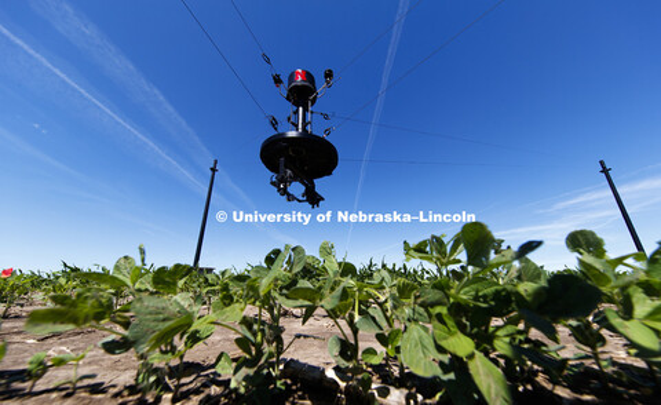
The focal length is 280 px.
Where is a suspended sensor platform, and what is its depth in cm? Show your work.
Pixel: (299, 143)
Edge pixels: (296, 200), (303, 70)
Apparent span = √((303 − 296)² + (200 − 70)²) = 130 px
Actual span ≈ 120.0 cm
Distance = focal length × actual span ÷ apparent span = 280 × 120.0 ÷ 130 = 258.5 cm
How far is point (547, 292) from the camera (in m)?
0.590
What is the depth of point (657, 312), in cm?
58.8
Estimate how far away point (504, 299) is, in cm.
60.9
